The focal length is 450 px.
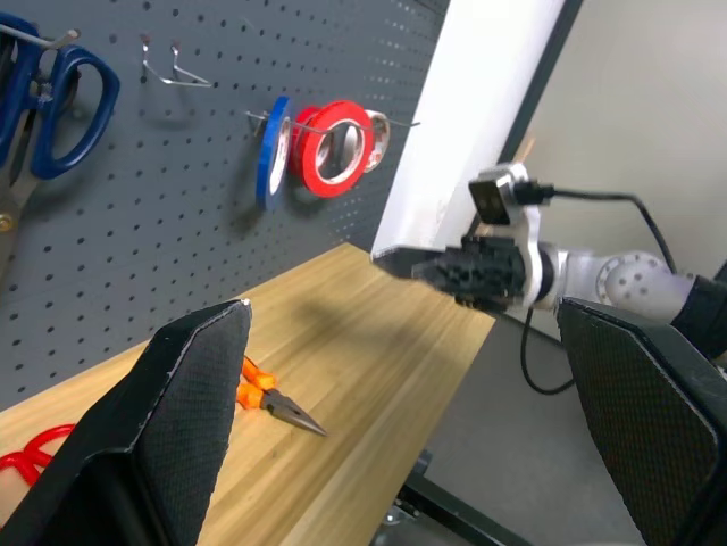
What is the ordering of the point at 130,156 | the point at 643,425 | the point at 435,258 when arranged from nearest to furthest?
the point at 643,425
the point at 130,156
the point at 435,258

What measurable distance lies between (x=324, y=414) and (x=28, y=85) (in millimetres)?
346

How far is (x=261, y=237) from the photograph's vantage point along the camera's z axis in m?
0.544

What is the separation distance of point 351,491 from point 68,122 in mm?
345

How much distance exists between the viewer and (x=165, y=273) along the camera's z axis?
1.398 ft

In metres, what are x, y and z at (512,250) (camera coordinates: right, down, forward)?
(0.131, -0.022, 0.382)

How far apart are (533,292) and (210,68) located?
326 mm

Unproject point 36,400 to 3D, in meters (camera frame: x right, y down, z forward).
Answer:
(-0.261, 0.100, 0.359)

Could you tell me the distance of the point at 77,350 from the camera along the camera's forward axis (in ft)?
1.243

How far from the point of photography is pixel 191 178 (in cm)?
39.4

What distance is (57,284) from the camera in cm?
33.2

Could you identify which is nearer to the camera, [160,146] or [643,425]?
[643,425]

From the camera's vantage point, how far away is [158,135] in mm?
342

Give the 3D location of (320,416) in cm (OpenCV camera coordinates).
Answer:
(-3.9, 13.8, 44.0)

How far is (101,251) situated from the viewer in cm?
35.1

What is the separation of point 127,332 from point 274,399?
5.97 inches

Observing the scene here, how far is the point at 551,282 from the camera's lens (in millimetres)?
395

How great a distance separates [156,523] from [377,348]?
1.653 ft

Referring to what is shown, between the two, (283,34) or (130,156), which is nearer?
(130,156)

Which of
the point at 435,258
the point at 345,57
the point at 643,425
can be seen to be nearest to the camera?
the point at 643,425

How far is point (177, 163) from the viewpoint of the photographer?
1.223 ft

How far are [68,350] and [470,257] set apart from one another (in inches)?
13.61

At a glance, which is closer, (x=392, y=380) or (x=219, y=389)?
(x=219, y=389)
